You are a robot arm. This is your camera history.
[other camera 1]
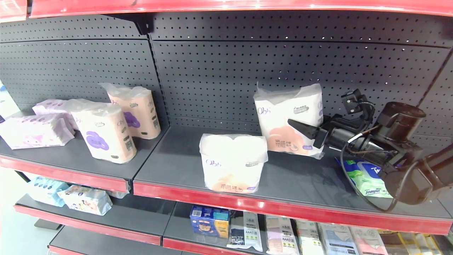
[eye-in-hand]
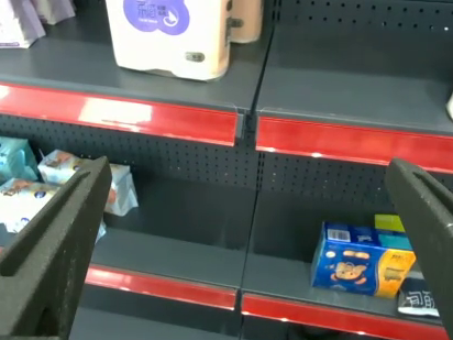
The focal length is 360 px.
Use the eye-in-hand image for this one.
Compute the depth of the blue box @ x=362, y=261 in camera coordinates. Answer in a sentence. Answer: The depth is 0.618 m.
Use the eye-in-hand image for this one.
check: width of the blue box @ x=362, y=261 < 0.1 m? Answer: nope
